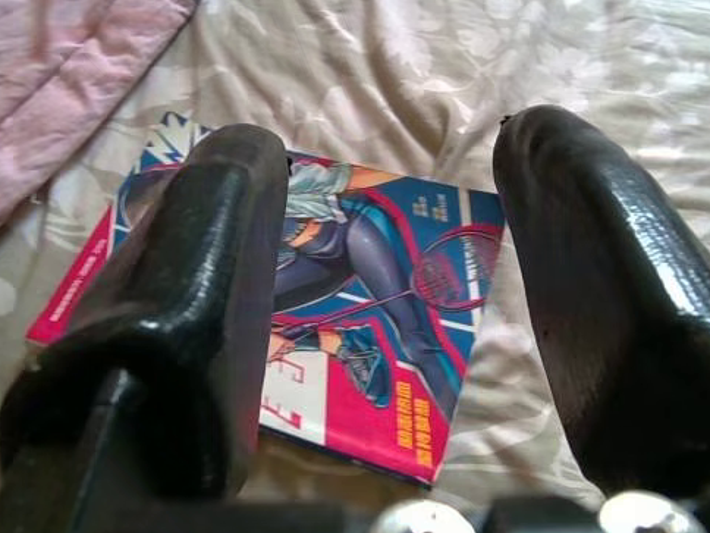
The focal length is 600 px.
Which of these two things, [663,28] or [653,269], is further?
[663,28]

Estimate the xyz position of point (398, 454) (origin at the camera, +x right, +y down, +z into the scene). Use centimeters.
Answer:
(1.9, 8.3, 26.2)

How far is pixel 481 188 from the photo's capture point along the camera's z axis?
1.104 feet

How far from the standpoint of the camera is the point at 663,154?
1.140 feet

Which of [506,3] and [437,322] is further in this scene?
[506,3]

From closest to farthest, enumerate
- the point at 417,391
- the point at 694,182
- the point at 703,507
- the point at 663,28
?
the point at 703,507
the point at 417,391
the point at 694,182
the point at 663,28

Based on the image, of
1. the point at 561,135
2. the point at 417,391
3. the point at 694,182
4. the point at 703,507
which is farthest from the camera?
the point at 694,182

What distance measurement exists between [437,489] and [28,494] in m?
0.23

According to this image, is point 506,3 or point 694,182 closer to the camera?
point 694,182

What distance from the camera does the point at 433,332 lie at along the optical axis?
0.29 metres

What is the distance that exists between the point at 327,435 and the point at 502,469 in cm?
8.2

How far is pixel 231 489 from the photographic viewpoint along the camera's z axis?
78 millimetres

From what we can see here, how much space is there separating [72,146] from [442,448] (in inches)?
10.77

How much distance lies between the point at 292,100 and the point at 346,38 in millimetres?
65

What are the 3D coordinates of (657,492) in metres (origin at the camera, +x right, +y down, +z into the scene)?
(0.039, 0.029, 0.074)

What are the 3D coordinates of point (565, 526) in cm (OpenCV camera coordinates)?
(1.8, 2.3, 5.1)

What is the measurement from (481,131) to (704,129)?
5.70 inches

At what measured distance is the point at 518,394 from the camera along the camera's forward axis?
284 mm

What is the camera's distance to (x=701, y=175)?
13.34 inches

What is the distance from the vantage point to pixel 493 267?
298 millimetres

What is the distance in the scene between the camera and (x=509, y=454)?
27.3 centimetres

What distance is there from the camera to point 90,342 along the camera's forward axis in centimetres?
6.3

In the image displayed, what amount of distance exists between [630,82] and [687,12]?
9.3 cm
